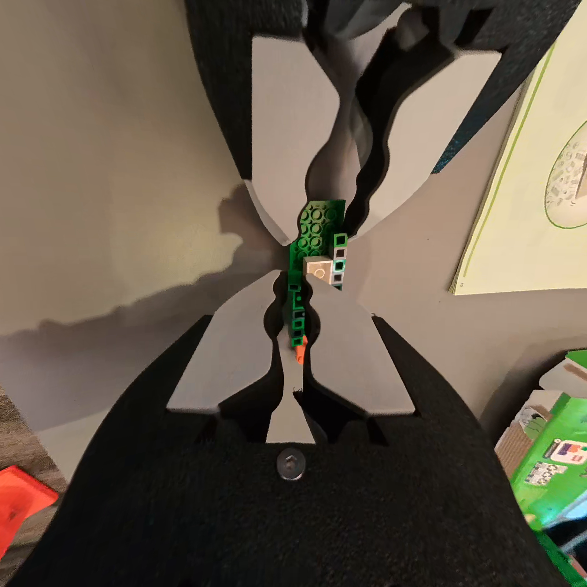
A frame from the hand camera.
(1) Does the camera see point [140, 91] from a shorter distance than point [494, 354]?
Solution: yes
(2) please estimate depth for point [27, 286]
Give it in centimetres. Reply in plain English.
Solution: Roughly 14.6 cm from the viewpoint.
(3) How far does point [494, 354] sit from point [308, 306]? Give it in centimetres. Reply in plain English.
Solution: They're about 26.3 cm apart.
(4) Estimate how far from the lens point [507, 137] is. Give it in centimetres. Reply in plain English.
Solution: 15.6 cm from the camera.
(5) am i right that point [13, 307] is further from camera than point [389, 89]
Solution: yes
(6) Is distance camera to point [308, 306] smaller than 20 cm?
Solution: yes
